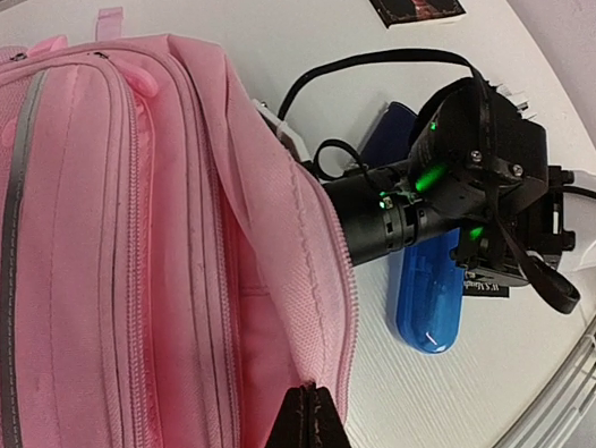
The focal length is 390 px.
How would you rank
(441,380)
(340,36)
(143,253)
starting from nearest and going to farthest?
(143,253), (441,380), (340,36)

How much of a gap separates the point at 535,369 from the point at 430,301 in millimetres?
218

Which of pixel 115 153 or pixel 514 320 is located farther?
pixel 514 320

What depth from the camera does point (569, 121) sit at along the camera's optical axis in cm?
52.1

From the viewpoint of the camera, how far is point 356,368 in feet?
1.112

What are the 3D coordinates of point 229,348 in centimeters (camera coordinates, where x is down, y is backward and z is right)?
(4.3, -12.7, -2.4)

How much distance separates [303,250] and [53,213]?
0.100 meters

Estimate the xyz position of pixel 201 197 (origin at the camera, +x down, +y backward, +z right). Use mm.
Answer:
(-9, -138, -35)

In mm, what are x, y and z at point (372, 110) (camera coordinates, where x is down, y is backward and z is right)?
(-123, -401, 80)

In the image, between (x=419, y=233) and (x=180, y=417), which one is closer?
(x=180, y=417)

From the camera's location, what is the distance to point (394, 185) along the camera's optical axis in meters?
0.231

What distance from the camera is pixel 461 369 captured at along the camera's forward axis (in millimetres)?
369

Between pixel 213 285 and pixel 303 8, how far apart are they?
1.274ft

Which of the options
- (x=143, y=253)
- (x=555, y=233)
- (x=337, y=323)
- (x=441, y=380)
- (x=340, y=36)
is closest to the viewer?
(x=337, y=323)

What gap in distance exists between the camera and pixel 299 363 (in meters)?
0.096

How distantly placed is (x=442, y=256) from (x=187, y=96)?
286 mm

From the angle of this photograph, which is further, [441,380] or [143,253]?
[441,380]

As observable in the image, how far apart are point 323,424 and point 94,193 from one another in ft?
0.376

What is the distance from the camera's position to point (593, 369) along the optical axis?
420 millimetres

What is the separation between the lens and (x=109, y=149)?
0.140 m

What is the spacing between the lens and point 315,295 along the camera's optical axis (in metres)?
0.102

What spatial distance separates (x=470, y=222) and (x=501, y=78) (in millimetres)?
372

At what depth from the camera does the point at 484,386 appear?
374mm
